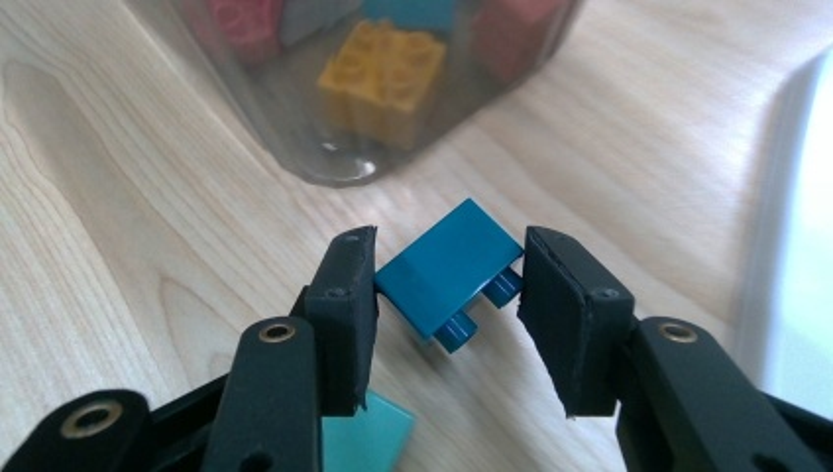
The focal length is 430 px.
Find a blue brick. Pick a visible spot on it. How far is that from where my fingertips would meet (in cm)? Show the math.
Where the fingertips would meet: at (449, 260), depth ~ 11.2 cm
Blue brick: at (446, 270), depth ~ 9.2 cm
Ahead = object depth - fingertip depth = 9.2 - 11.2 = -2.0 cm
Right of the fingertips ~ -0.2 cm
Down from the fingertips ~ 0.1 cm
Straight-line distance = sqrt(ahead**2 + right**2 + down**2) = sqrt((-2.0)**2 + (-0.2)**2 + 0.1**2) = 2.0 cm
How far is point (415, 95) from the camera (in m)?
0.133
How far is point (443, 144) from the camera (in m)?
0.150
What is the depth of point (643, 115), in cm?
15.4
